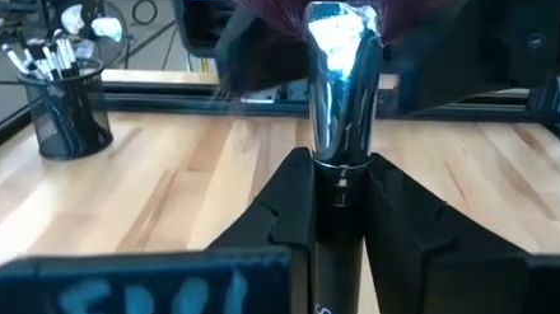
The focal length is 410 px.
Query: Could you tell me how long the silver ferrule is in the real world? Answer in cm. Digits only.
Result: 3.6
Query: Compute the depth of the silver ferrule in camera coordinates. Answer in cm. Digits only.
Result: 8.5
Query: need width of the silver ferrule
Answer in cm. Digits only.
Result: 1.5
